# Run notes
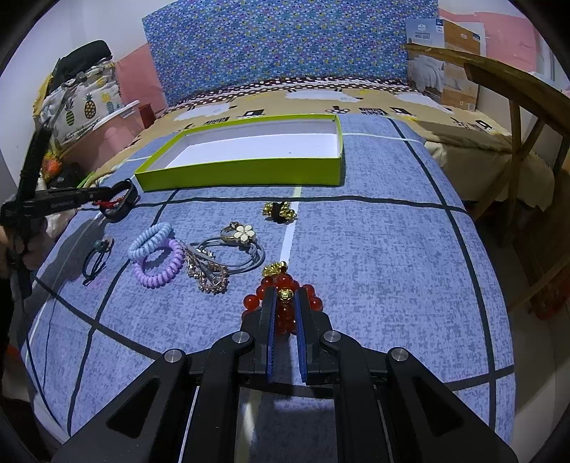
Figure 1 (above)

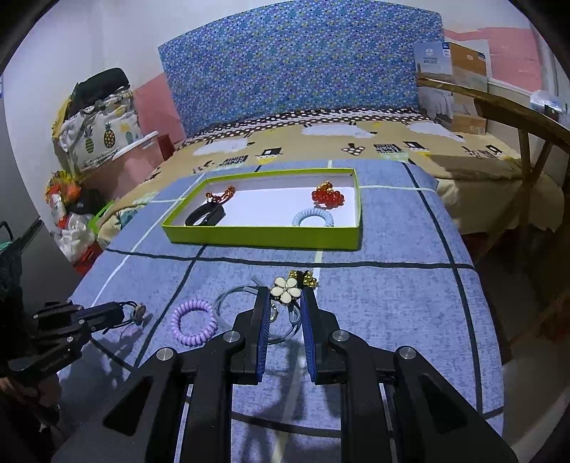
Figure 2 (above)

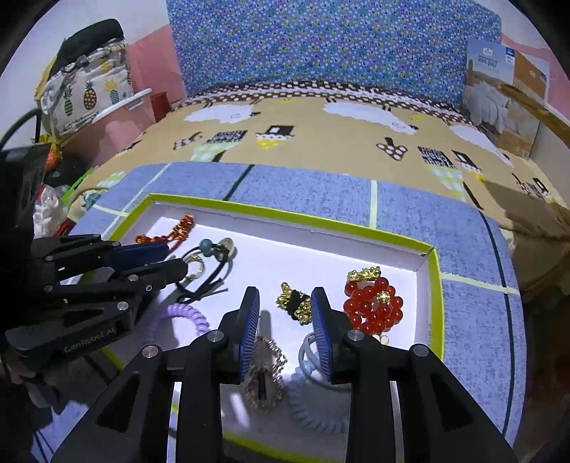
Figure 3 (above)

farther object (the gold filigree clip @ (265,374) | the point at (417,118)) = point at (417,118)
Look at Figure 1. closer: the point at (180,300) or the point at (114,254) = point at (180,300)
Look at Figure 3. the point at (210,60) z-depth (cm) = 91.4
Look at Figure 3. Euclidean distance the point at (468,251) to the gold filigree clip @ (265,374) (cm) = 21.2
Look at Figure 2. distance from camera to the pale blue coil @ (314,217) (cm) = 29.5
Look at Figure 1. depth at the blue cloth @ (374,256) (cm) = 15.4
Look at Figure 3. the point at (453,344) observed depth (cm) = 11.2
